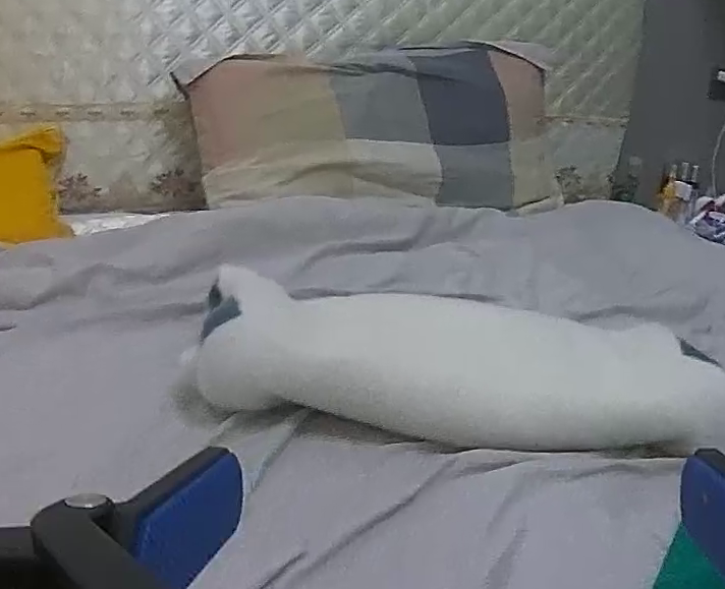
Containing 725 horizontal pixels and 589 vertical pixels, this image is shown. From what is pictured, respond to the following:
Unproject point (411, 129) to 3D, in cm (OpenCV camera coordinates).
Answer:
(8.0, -27.8, 126.1)

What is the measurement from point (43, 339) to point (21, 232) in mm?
237

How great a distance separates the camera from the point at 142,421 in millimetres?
632

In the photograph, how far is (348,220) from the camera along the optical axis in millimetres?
1032

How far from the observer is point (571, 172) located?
62.55 inches

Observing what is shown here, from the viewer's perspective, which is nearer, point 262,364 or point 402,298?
point 262,364

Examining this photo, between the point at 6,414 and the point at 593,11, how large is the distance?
1.366m

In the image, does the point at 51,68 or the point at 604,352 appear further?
the point at 51,68

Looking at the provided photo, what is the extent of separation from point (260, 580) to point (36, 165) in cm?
82.4

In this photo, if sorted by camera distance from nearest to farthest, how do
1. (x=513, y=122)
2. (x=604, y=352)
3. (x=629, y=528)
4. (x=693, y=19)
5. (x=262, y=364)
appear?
(x=629, y=528)
(x=262, y=364)
(x=604, y=352)
(x=513, y=122)
(x=693, y=19)

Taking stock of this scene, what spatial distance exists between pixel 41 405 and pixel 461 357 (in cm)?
37.7

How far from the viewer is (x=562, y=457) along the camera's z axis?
0.629 meters

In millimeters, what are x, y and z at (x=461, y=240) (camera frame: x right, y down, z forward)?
(143, -79, 1095)

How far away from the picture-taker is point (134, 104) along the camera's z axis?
3.925 ft

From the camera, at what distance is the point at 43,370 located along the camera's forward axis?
0.686 meters

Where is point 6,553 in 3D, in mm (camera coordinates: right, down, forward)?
(-48, 34, 88)

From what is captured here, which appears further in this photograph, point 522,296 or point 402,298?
point 522,296

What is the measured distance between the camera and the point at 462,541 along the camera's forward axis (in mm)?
517

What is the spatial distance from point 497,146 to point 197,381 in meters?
0.840

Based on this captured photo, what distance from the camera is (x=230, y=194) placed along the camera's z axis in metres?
1.111

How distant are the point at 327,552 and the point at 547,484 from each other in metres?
0.202

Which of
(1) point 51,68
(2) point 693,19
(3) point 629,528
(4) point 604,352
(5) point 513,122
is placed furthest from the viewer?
(2) point 693,19

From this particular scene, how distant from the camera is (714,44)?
1.682 meters
